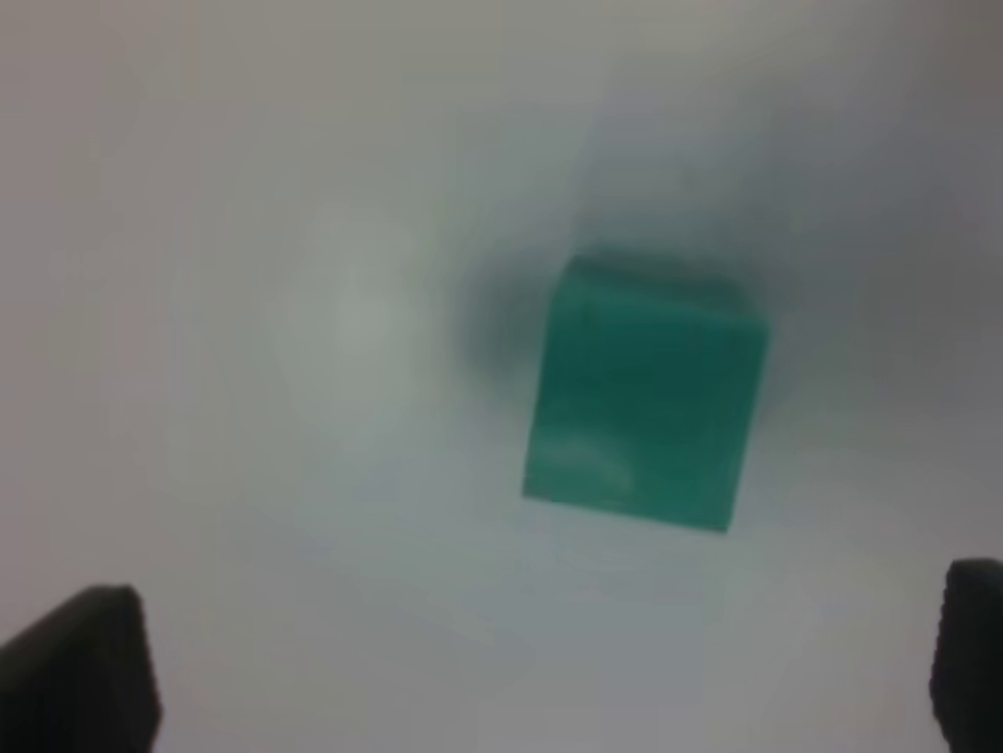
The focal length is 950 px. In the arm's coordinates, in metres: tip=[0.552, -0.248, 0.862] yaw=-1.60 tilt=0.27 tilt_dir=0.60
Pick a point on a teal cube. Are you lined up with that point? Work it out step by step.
Teal cube: at (655, 344)
Spot straight below the gripper: (558, 484)
Gap right in the image ≈ 0.017 m
Gap up in the image ≈ 0.028 m
Image right, in the arm's axes = (cos(yaw), sin(yaw)) = (cos(-1.60), sin(-1.60)) = (-0.029, -1.000)
Image up, in the arm's axes = (-sin(yaw), cos(yaw)) = (1.000, -0.029)
Move = gap right × image right + gap up × image up = 0.017 × (-0.029, -1.000) + 0.028 × (1.000, -0.029) = (0.028, -0.018) m
Goal = tip + move = (0.552, -0.248) + (0.028, -0.018) = (0.580, -0.266) m
Distance to move = √(0.028² + (-0.018)²) = 0.033 m
Lined up (within 0.02 m)? 0.033 ≥ 0.02, so no
